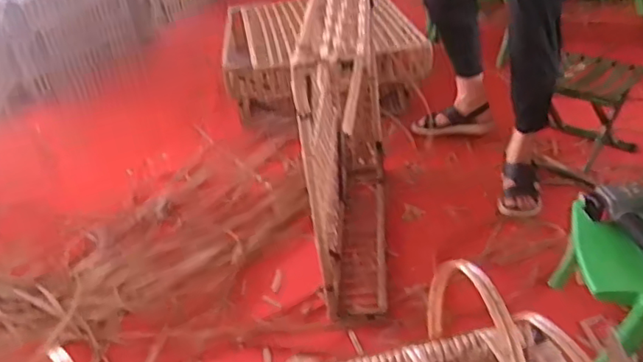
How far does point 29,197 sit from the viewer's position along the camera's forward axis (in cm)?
183.8

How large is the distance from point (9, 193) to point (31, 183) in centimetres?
7.7

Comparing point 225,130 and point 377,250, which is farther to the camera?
point 225,130

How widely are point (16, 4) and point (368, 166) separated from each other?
1717mm

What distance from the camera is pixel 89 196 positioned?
1836mm

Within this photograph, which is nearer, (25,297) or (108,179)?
(25,297)

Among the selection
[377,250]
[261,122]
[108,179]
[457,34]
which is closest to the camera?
[377,250]

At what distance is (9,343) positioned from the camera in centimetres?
130.1

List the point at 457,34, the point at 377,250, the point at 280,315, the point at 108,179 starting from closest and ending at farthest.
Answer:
the point at 280,315 < the point at 377,250 < the point at 457,34 < the point at 108,179

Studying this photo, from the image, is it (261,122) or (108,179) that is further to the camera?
(261,122)

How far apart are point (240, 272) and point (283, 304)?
0.459ft

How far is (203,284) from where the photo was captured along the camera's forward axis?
4.723 feet

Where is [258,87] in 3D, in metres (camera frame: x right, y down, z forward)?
(-0.242, -0.358, 2.123)

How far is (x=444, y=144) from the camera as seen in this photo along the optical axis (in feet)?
6.275

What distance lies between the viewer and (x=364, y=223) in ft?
5.234

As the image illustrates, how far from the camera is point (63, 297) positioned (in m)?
1.404

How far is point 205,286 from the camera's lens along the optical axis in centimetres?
143.2

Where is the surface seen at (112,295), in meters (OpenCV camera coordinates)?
(-0.530, 0.289, 1.398)

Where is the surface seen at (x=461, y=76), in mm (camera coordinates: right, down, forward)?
(467, -351, 1884)

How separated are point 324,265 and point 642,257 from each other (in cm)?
60.0

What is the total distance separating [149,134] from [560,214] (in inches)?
60.19

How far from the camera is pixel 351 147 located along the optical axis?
6.141 ft

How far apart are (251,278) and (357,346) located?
1.115 feet
